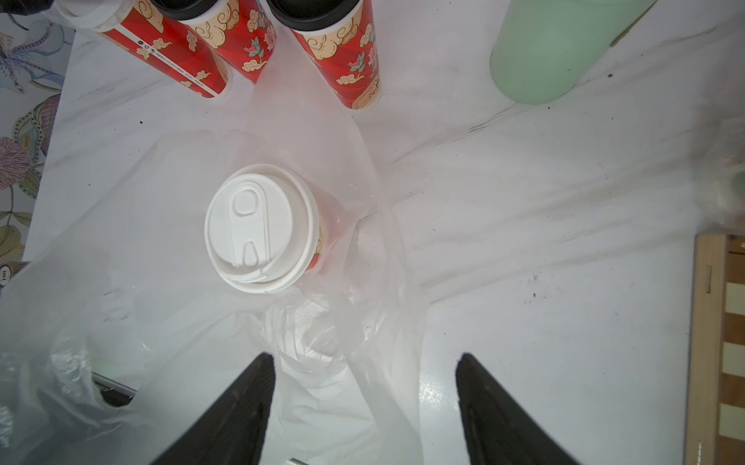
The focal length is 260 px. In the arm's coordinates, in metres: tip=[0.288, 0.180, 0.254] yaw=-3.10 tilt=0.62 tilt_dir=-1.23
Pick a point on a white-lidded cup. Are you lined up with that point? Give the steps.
White-lidded cup: pixel (262, 221)
Spot straight below the gripper: (404, 291)
Error right in the picture ≈ -0.085 m
Error up in the picture ≈ 0.062 m
Picture right, in the arm's axes = (cos(yaw), sin(yaw)) = (cos(-3.10), sin(-3.10)) = (-0.999, -0.042)
Picture up, in the arm's axes = (-sin(yaw), cos(yaw)) = (0.042, -0.999)
Move = error right × picture right + error up × picture up = -0.085 × (-0.999, -0.042) + 0.062 × (0.042, -0.999) = (0.088, -0.058) m
Goal = tip + move = (0.288, 0.180) + (0.088, -0.058) = (0.376, 0.122) m
Length of the move = √(0.088² + (-0.058)²) = 0.105 m
Lined up (within 0.02 m)? 0.105 ≥ 0.02, so no
